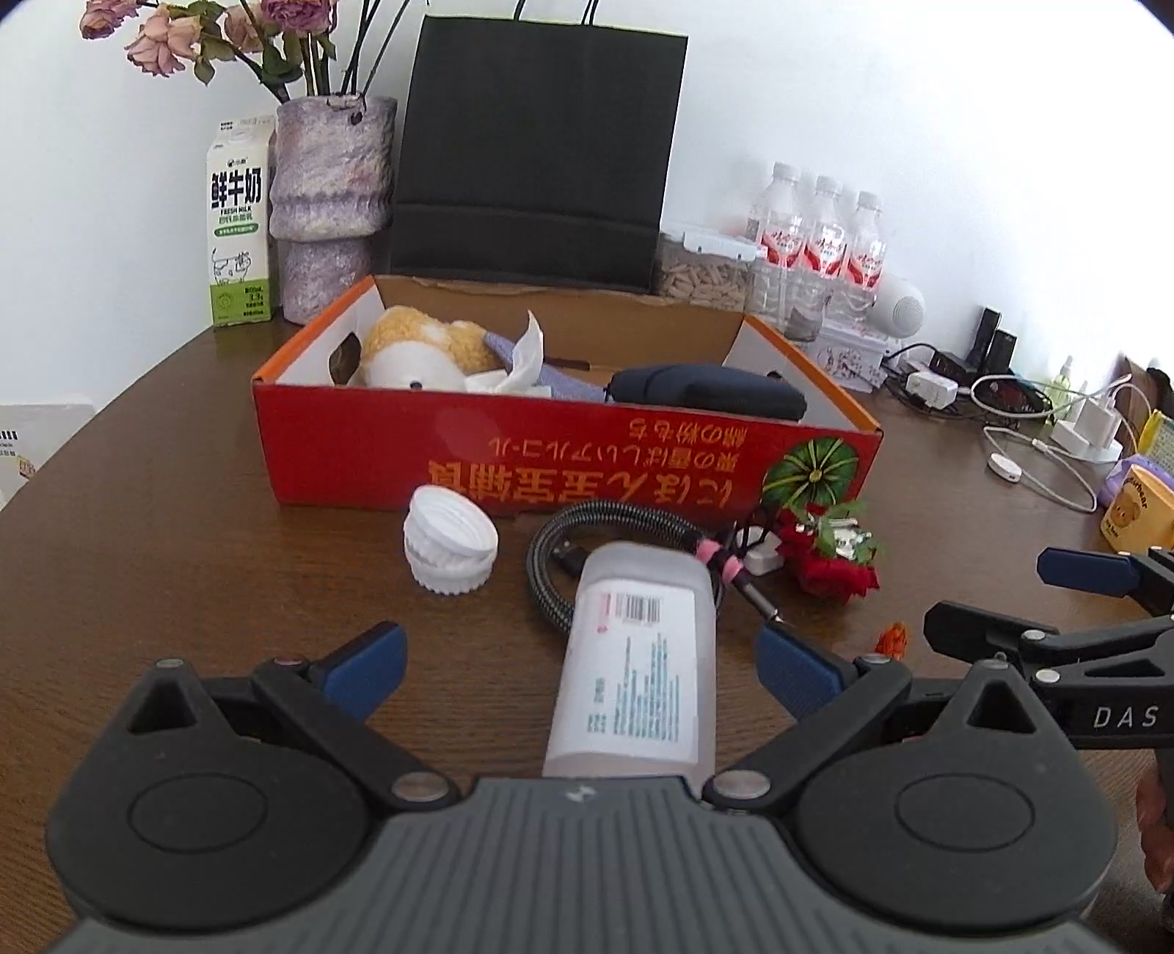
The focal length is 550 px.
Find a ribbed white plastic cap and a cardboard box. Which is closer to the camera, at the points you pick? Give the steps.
Ribbed white plastic cap: pixel (448, 539), depth ≈ 21.2 cm
Cardboard box: pixel (557, 456), depth ≈ 25.6 cm
Depths: 21.2 < 25.6
Closer to the camera: ribbed white plastic cap
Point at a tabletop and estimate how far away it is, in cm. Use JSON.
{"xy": [183, 529], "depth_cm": 23.3}
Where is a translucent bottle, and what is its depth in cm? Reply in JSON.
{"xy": [635, 661], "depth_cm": 13.2}
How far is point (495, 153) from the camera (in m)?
0.43
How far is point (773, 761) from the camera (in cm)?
6.4
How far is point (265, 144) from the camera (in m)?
0.41
